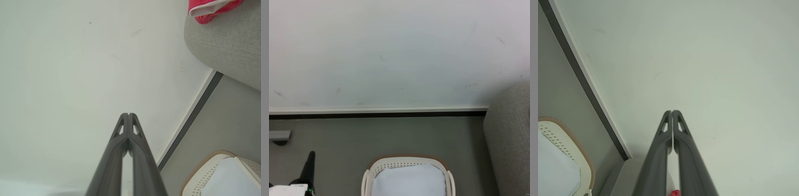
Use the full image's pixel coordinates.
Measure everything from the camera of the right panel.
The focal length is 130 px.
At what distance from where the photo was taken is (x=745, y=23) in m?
0.46

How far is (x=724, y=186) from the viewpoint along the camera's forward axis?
935 mm

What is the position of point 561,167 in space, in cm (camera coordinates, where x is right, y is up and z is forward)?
(-33.9, -22.0, 40.0)

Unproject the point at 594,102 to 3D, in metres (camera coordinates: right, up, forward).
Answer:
(-0.380, -0.021, 0.681)

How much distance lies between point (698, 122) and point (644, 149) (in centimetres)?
39.0

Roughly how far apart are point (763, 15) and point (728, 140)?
587 millimetres

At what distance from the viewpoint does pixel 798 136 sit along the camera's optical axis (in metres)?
0.65

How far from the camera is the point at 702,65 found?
0.54m

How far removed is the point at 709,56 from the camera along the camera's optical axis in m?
0.52

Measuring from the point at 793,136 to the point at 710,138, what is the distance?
16.88 inches

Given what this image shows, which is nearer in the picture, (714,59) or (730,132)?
(714,59)

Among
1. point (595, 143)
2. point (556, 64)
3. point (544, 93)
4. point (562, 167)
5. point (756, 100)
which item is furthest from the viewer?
point (595, 143)

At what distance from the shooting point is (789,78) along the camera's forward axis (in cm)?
52.7

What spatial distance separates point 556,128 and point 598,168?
41.5 cm

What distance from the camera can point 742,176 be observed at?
0.86 m

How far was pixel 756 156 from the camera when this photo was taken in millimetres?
754

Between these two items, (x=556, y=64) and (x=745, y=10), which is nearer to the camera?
(x=745, y=10)

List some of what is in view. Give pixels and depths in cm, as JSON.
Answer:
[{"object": "basket", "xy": [562, 136], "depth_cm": 38.5}]
